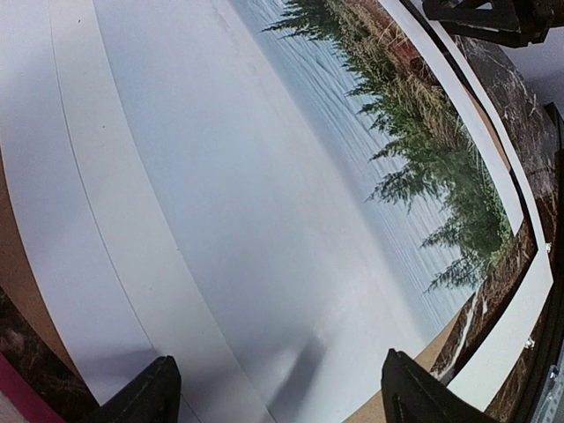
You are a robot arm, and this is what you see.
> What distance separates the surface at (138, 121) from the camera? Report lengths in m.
It's 0.113 m away.
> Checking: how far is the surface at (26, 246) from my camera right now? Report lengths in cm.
That's 9.0 cm.
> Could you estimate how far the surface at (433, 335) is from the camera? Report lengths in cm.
The depth is 13.7 cm.
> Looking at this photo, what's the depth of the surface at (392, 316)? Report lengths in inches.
Looks like 5.2 in.
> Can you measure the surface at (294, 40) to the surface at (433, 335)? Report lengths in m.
Close to 0.177 m.
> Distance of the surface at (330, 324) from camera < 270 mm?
Yes
